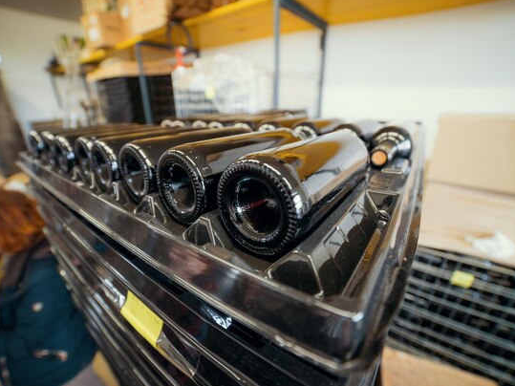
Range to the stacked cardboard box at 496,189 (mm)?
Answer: The depth is 674 mm.
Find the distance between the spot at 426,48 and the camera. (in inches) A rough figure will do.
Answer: 36 in, roughly.
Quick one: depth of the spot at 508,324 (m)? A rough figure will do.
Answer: 0.69 m or so.
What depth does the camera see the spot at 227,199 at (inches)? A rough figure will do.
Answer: About 11 in from the camera.
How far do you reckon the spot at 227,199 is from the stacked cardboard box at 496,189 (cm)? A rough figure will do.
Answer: It comes to 73 cm.
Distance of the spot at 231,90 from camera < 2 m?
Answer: yes
